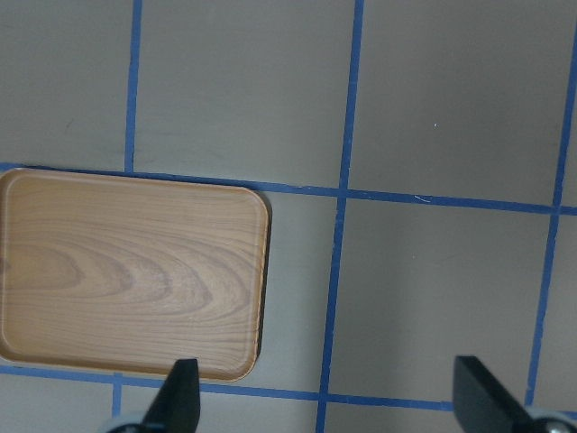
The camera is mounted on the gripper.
> Relative to where the hand is now, is the wooden tray near x=129, y=274 left or right? Use a full sentence.
Horizontally, the wooden tray near x=129, y=274 is offset from the gripper to the left.
> Distance from the jaw tips to the wooden tray near x=129, y=274 along the approach axis (centimetres)? Use a full sentence.
To be level with the wooden tray near x=129, y=274, the gripper must still advance 31.9cm.
